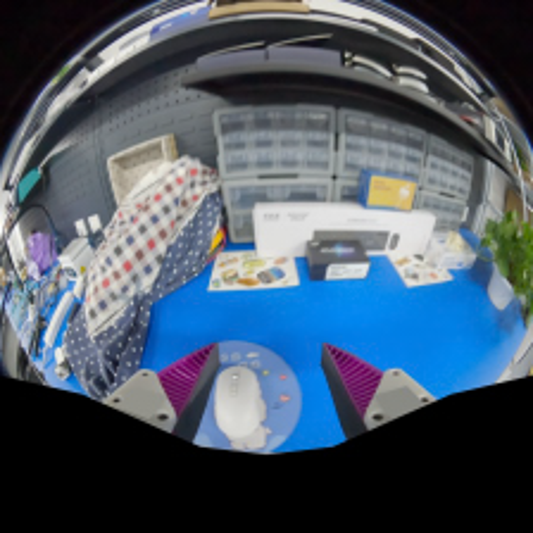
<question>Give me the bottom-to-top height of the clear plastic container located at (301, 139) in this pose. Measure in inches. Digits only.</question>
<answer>14.6</answer>
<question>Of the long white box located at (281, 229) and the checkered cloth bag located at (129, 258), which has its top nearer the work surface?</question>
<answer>long white box</answer>
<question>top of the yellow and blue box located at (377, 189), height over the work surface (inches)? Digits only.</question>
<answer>9.0</answer>
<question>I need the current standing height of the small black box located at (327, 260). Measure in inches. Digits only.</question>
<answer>2.1</answer>
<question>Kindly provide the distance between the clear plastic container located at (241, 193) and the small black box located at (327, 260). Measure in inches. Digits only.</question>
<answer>10.6</answer>
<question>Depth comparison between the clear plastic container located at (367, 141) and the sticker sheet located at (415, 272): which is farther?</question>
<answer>sticker sheet</answer>
